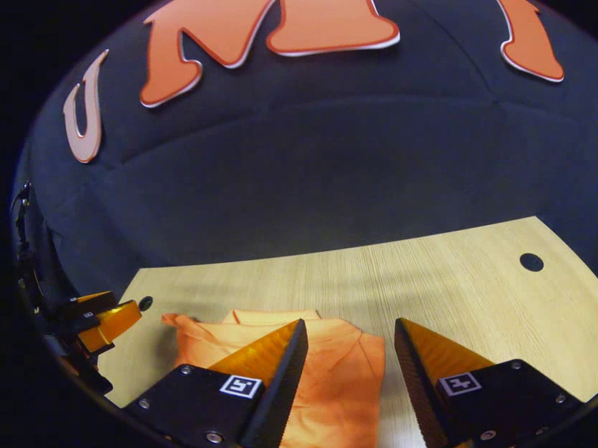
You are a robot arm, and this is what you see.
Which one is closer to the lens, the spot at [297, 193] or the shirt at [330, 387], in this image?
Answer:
shirt at [330, 387]
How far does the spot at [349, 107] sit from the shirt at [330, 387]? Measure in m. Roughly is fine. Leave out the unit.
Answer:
0.37
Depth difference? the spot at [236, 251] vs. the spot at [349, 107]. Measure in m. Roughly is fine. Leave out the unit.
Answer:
0.22
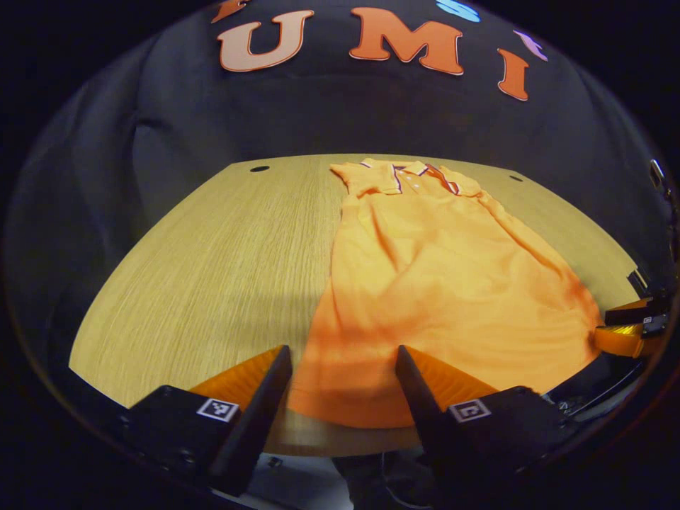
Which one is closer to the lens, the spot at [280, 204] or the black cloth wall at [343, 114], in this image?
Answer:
spot at [280, 204]
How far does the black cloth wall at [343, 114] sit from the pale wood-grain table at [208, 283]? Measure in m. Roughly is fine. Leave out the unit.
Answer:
0.65
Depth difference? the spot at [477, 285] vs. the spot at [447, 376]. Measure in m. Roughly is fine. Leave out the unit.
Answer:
0.10
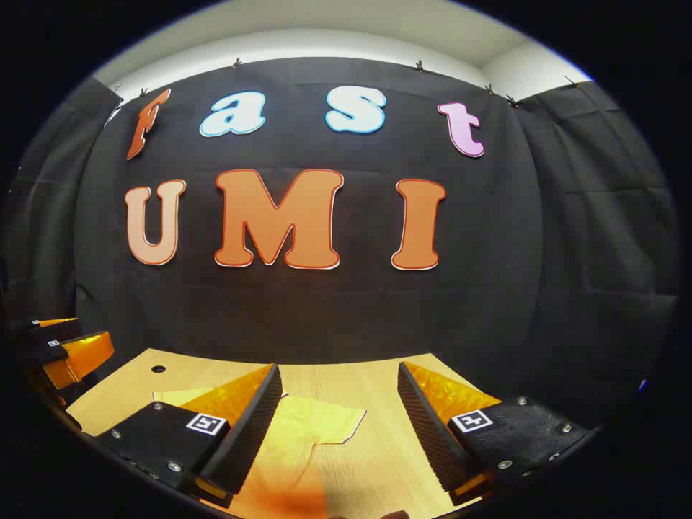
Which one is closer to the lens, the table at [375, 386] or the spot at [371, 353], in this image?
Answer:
table at [375, 386]
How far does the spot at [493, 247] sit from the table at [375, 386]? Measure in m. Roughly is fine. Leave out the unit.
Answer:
0.66
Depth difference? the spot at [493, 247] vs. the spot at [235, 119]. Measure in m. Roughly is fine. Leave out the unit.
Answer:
0.18
